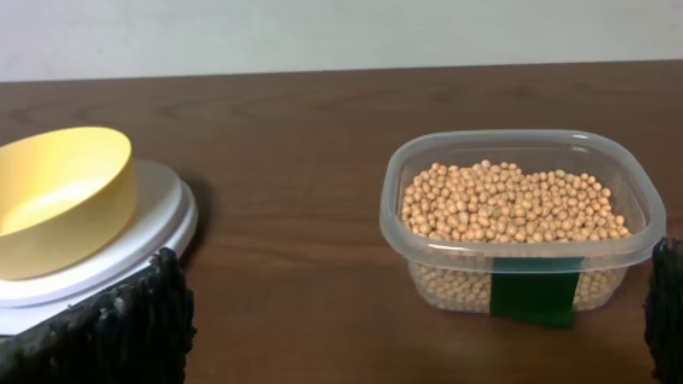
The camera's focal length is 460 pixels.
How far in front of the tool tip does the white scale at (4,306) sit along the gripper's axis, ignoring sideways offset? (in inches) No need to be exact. 5in
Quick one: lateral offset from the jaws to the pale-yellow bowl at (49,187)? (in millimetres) 267mm to the left
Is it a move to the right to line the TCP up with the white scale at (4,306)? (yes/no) No
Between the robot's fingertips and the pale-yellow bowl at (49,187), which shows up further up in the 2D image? The pale-yellow bowl at (49,187)
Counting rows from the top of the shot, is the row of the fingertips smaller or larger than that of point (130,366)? Smaller
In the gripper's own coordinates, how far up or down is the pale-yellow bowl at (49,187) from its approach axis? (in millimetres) 104mm down
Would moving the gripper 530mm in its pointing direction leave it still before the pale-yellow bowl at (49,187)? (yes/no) No
